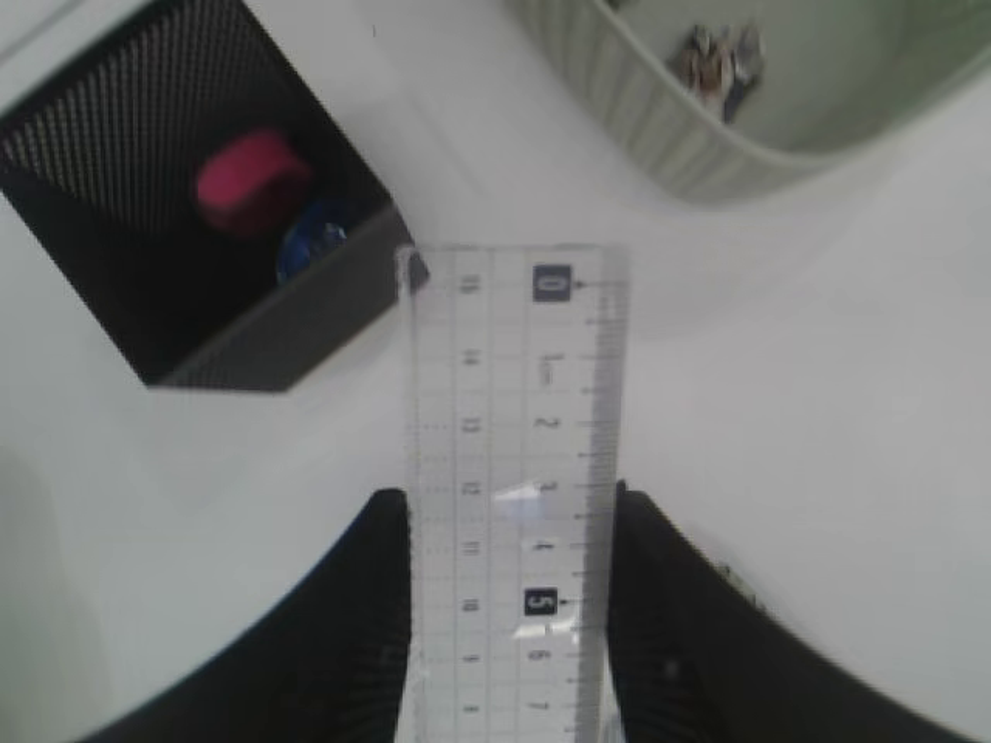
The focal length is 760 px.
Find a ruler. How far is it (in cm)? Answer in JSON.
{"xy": [514, 332], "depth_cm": 10.7}
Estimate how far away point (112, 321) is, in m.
0.177
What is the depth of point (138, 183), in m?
0.230
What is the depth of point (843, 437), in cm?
28.4
